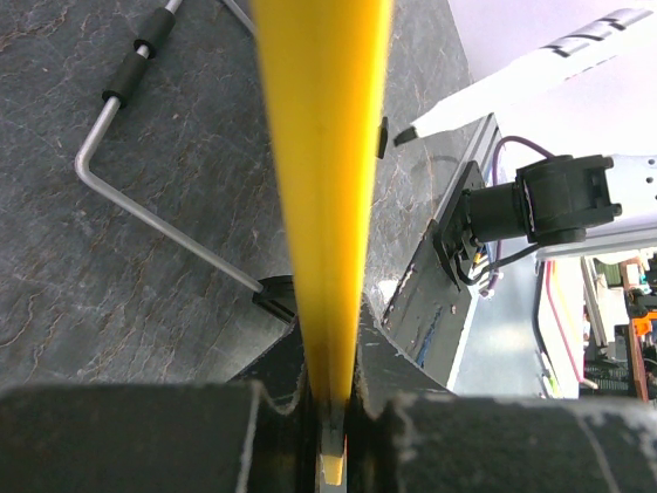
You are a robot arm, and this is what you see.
- Compute the depth of the spot at (416, 82) in camera coordinates. Answer in inches.
= 19.6
- How far is the spot at (416, 13) from me, looking through this camera? Answer in inches.
= 21.0
- Which is closest to the camera between the spot at (39, 60) and the spot at (415, 454)?
= spot at (415, 454)
- Please report the distance between the lens and the spot at (220, 233). Answer in inches.
= 9.4
- Now find how far the spot at (416, 13) is from the spot at (39, 60). Answer in inches.
= 18.2
- Which one is more in the foreground, the spot at (166, 130) or the spot at (651, 102)?
= spot at (166, 130)
- Determine the distance from the spot at (220, 233) to the spot at (166, 130). Answer in inches.
= 2.2
